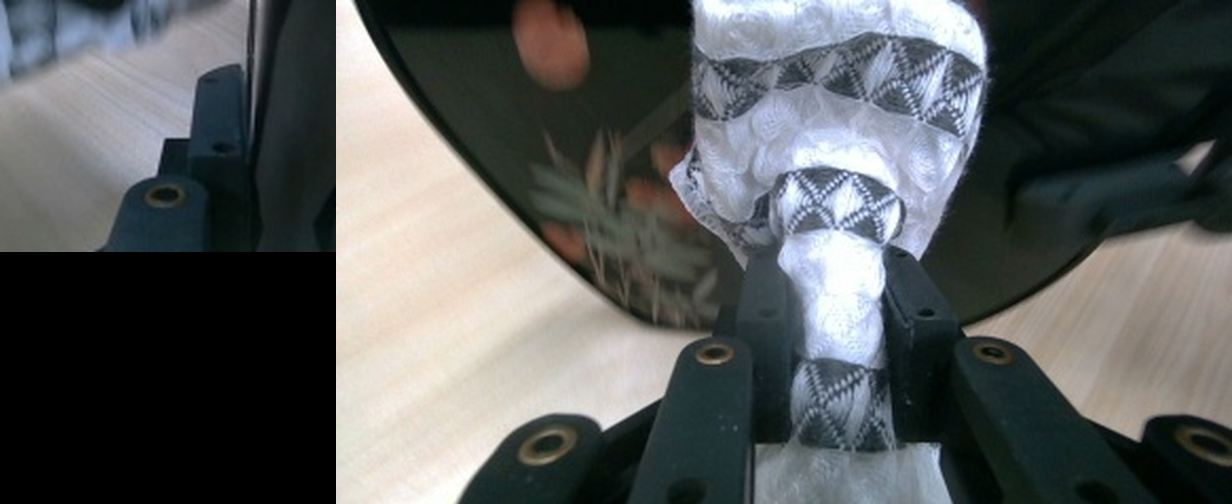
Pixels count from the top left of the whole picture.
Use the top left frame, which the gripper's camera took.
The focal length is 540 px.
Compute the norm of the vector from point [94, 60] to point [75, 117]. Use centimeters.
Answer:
Close to 3.7 centimeters.
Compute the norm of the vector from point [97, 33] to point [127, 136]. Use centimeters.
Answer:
Close to 9.1 centimeters.
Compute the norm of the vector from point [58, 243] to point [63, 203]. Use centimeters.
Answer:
Close to 1.7 centimeters.
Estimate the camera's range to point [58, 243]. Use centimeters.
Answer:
Maybe 20.9 centimeters.
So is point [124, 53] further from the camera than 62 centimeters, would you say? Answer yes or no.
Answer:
no
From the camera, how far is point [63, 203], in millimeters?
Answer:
I'd estimate 221 millimeters.
